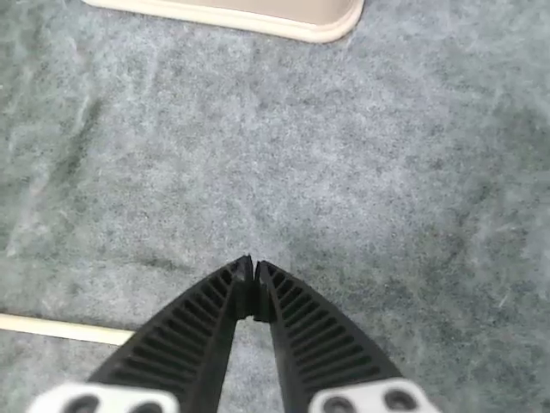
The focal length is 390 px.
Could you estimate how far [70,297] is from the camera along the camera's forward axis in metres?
0.156

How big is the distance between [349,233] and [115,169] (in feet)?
0.341

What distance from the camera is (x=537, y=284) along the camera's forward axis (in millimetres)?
140

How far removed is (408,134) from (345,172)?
1.21 inches

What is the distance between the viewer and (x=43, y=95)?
0.182 m

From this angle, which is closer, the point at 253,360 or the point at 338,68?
the point at 253,360

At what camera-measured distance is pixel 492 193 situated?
15.0 centimetres

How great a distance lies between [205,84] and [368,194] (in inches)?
3.44

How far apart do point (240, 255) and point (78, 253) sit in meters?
0.067

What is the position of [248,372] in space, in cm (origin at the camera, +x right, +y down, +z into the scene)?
(-1.3, 6.1, 14.3)

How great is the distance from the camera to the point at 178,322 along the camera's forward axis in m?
0.092

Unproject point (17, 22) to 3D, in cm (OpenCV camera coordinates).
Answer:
(-13.5, -9.3, 19.5)

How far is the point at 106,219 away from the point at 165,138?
1.68 inches

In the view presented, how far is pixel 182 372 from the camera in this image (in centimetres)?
8.0

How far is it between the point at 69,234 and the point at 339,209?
0.371 feet

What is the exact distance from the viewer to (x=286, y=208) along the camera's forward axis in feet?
0.519

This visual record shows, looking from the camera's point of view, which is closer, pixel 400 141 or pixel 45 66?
pixel 400 141

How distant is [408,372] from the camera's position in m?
0.137

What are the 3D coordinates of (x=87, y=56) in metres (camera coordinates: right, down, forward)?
(-0.093, -0.071, 0.185)

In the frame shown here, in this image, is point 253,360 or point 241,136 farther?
point 241,136

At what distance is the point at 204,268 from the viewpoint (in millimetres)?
155
